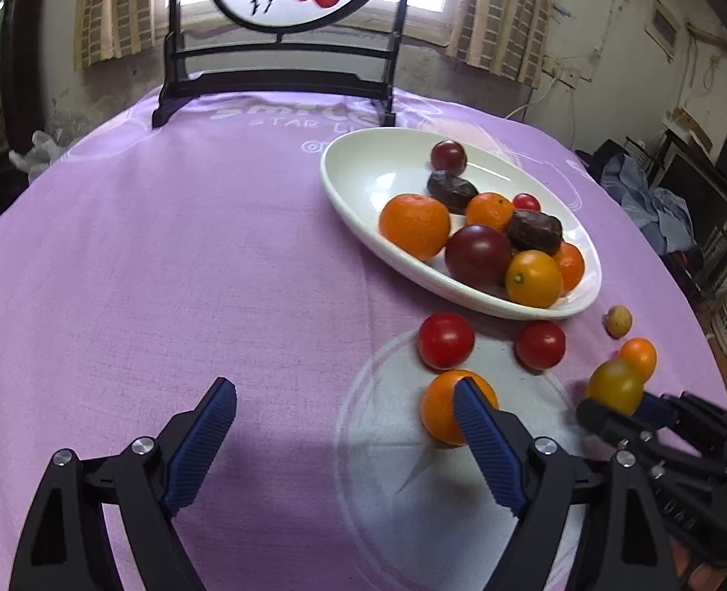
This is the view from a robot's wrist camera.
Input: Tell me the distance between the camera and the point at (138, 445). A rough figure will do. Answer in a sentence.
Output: The image puts the point at (138, 445) at a depth of 0.06 metres.
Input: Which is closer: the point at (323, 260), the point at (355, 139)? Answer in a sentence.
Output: Of the point at (355, 139) and the point at (323, 260), the one nearer the lens is the point at (323, 260).
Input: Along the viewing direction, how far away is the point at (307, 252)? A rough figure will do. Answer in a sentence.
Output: The scene depth at the point at (307, 252) is 0.20 metres.
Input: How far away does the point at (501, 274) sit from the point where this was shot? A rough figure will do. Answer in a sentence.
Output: From the lens, the point at (501, 274) is about 0.17 metres away.
